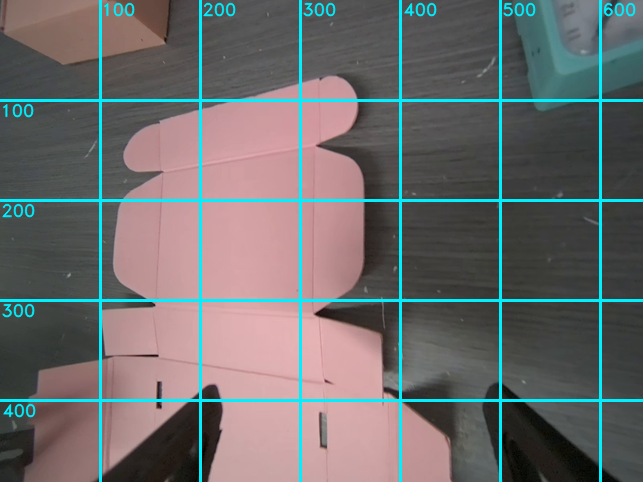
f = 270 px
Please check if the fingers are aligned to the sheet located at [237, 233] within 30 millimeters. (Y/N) N
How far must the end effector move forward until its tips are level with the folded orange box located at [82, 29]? 210 millimeters
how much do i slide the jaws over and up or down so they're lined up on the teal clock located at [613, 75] right: 109 millimeters, up: 95 millimeters
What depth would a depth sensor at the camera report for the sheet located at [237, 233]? 190 millimeters
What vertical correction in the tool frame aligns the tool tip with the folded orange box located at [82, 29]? up: 135 millimeters
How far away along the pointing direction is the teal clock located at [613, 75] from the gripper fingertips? 67 millimeters
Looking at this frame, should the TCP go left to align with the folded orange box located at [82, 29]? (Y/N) Y
